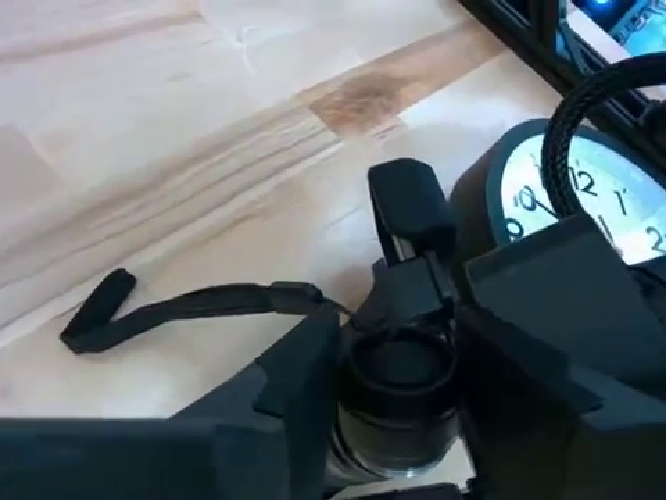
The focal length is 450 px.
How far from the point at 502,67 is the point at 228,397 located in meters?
0.416

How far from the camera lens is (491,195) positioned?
0.785 ft

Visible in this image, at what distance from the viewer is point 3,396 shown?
0.177 metres

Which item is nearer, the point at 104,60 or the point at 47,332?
the point at 47,332

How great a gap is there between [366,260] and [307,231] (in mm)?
36

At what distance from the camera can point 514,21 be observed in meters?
0.403

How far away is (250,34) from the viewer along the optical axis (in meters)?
0.300

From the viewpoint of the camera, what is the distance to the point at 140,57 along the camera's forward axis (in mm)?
265

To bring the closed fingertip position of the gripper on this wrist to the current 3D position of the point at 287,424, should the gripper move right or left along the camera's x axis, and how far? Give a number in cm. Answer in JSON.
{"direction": "left", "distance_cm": 2.5}

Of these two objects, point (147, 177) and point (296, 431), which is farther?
point (147, 177)

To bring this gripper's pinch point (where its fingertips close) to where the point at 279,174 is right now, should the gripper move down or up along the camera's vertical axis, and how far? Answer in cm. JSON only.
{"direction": "up", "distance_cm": 6.1}

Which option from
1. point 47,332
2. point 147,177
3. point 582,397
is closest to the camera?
point 582,397

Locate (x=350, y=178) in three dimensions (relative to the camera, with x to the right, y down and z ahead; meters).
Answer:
(0.011, -0.043, 0.274)

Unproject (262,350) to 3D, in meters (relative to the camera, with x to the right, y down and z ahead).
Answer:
(-0.033, 0.048, 0.219)

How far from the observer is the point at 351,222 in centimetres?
25.9

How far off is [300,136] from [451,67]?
0.169 meters

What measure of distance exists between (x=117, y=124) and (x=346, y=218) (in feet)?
0.424

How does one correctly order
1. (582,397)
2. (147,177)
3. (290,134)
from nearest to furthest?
(582,397), (147,177), (290,134)

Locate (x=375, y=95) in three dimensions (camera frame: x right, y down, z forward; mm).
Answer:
(30, -109, 317)

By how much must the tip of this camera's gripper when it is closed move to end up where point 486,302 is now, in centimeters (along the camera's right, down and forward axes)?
(2.3, -0.4, 1.3)

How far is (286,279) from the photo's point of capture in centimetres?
22.9

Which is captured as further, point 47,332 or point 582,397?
point 47,332

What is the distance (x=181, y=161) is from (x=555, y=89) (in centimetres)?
35.4

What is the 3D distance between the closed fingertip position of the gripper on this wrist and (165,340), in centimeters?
13.8

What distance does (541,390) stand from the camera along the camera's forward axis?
6.4 cm

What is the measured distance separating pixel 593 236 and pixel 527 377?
0.230 feet

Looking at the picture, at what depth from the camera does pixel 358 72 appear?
322 millimetres
